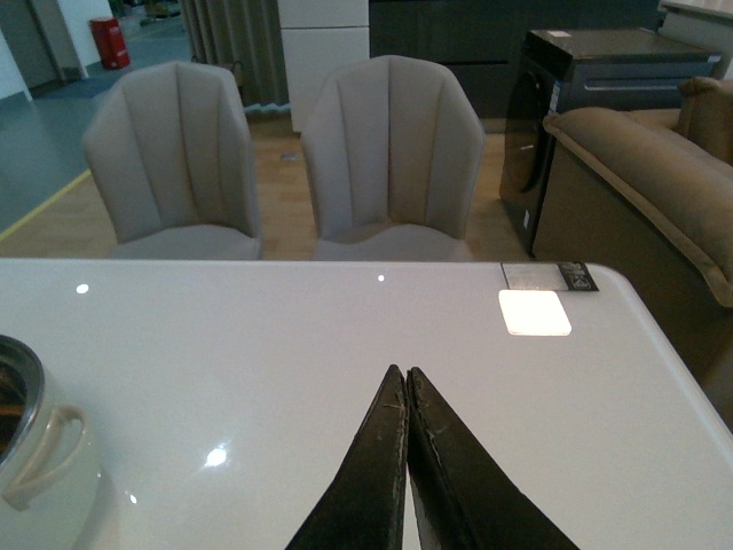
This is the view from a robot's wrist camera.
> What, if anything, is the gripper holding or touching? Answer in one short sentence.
The gripper does not appear to be holding anything.
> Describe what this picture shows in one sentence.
A glossy white table with a pot at its left edge is seen past dark gripper fingers, with two pale upholstered chairs behind it and a brown sofa to the right.
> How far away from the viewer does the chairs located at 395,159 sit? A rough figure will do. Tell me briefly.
122 centimeters from the camera.
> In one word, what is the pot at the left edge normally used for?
Cooking
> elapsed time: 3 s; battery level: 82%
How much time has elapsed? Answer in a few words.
3 seconds
